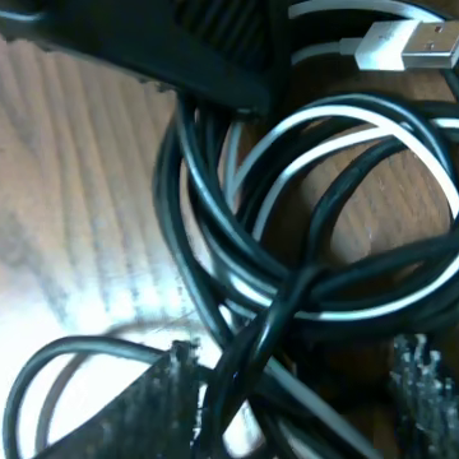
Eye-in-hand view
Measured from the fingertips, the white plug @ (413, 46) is 8 cm away.
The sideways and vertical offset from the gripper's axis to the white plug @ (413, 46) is 3 cm to the right and 7 cm up.
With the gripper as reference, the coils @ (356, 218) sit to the right.
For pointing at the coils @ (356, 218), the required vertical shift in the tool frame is up.
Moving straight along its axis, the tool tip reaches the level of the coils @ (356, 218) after 4 cm.
